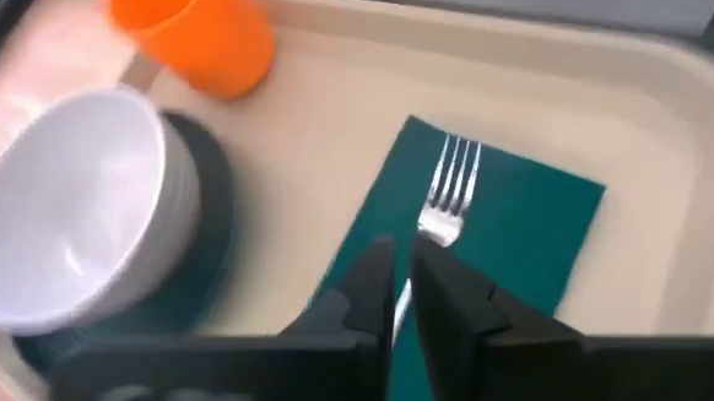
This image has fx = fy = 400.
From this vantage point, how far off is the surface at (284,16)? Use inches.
12.7 inches

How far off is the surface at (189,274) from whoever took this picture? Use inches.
10.3 inches

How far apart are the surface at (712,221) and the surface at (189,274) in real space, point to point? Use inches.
11.5 inches

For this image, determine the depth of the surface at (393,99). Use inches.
10.9 inches

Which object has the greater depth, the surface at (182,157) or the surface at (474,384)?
the surface at (182,157)

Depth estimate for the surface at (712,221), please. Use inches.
7.3 inches

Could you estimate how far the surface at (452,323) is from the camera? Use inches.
2.9 inches

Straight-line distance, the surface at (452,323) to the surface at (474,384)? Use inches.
0.5 inches

